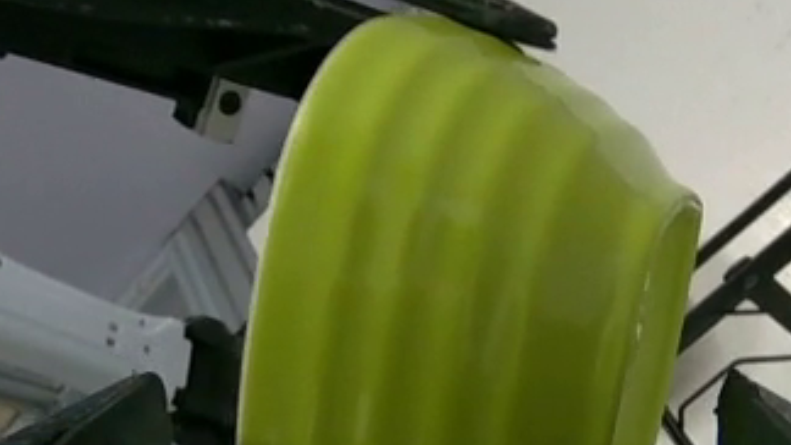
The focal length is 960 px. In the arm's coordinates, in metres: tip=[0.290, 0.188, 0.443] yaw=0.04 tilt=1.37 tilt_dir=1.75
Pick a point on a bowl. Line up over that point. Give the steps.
Bowl: at (455, 355)
Where the gripper would land: (439, 395)
Offset right in the image ~ 0.017 m
Offset up in the image ~ -0.004 m
Image right, in the arm's axes = (cos(yaw), sin(yaw)) = (cos(0.04), sin(0.04)) = (0.999, 0.040)
Image up, in the arm's axes = (-sin(yaw), cos(yaw)) = (-0.040, 0.999)
Move = offset right * image right + offset up * image up = 0.017 * (0.999, 0.040) + (-0.004) * (-0.040, 0.999) = (0.017, -0.003) m
Goal = tip + move = (0.290, 0.188) + (0.017, -0.003) = (0.307, 0.185) m
Length of the move = sqrt(0.017**2 + (-0.003)**2) = 0.017 m
Lined up to begin with (within 0.02 m)? 0.017 < 0.02, so yes
